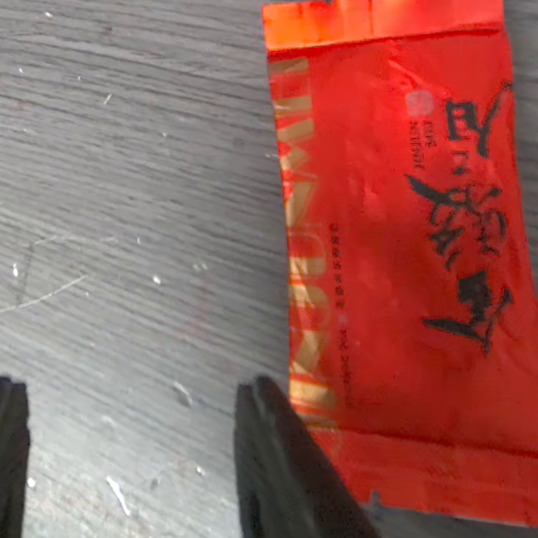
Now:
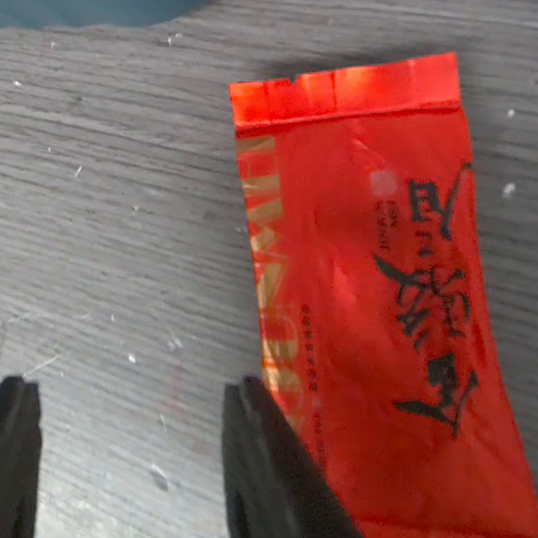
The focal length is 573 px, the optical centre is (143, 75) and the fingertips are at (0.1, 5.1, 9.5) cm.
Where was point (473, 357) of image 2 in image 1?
[508, 276]
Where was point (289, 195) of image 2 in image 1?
[321, 115]
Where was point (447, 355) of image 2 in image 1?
[480, 273]
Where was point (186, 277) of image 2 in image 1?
[212, 202]
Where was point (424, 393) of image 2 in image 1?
[455, 311]
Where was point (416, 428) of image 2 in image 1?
[446, 344]
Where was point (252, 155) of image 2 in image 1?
[284, 77]
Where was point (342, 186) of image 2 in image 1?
[376, 105]
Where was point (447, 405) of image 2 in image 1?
[479, 322]
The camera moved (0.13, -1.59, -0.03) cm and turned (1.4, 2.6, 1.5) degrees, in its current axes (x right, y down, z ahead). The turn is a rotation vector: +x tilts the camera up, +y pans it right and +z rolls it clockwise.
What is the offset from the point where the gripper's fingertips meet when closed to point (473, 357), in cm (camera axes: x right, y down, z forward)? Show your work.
In image 1: (508, 276)
Lens distortion: small
Corrected for the turn = (508, 276) rotated by (-1.4, -2.6, -1.5) degrees = (481, 277)
Shift in y = 277 - 357 = -80 px
Pixels from centre = 277 - 75 = 202 px
Depth = (focal length * move down - pixels from centre * move ahead) / shift = (573 * (-1.59) - 202 * (-0.03)) / (-80) = (-911.07 - (-6.06)) / (-80) = -905.01 / (-80) = 11.3 cm
Right of the camera: about 6.6 cm
Down from the camera: about 5.2 cm
Offset = (right, down, depth) - fingertips = (6.6, 5.2, 11.3) - (0.1, 5.1, 9.5) = (6.5, 0.1, 1.8) cm
Is that point where the fingertips would close? no
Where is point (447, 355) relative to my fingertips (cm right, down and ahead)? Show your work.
In image 1: (480, 273)
Lens distortion: small
Corrected for the turn = (480, 273) rotated by (-1.4, -2.6, -1.5) degrees = (454, 275)
Shift in y = 275 - 355 = -80 px
Pixels from centre = 275 - 75 = 200 px
Depth = (focal length * move down - pixels from centre * move ahead) / shift = (573 * (-1.59) - 200 * (-0.03)) / (-80) = (-911.07 - (-6)) / (-80) = -905.07 / (-80) = 11.3 cm
Right of the camera: about 6.0 cm
Down from the camera: about 5.2 cm
Offset = (right, down, depth) - fingertips = (6.0, 5.2, 11.3) - (0.1, 5.1, 9.5) = (5.9, 0.1, 1.8) cm
Is that point where the fingertips would close? no
